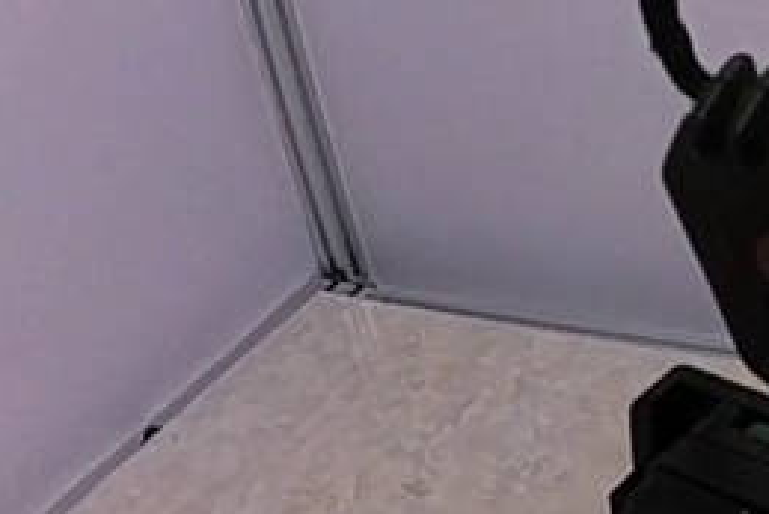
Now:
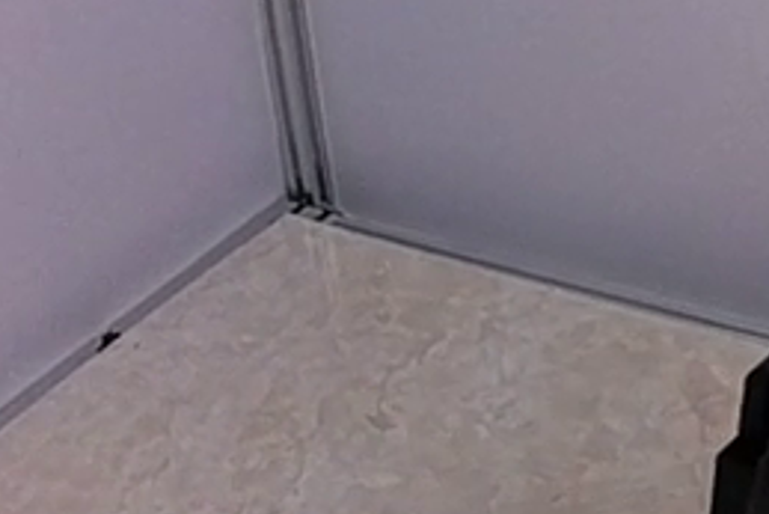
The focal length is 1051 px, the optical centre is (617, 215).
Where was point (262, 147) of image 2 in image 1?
[288, 223]
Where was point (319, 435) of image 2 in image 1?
[357, 508]
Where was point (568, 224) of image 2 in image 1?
[597, 271]
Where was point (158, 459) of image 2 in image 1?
out of view
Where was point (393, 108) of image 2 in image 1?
[412, 175]
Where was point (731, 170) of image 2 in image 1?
hidden
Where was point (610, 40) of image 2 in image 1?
[612, 80]
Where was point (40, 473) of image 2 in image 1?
out of view
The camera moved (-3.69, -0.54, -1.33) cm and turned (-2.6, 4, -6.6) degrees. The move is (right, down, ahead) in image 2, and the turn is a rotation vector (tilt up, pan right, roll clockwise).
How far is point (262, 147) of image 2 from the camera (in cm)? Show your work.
Match in image 1: (288, 223)
Lens distortion: too large to triangulate
Depth by eye ≈ 88.9 cm
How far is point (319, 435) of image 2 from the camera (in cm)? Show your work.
Match in image 1: (357, 508)
Lens distortion: too large to triangulate
Depth by eye ≈ 62.9 cm
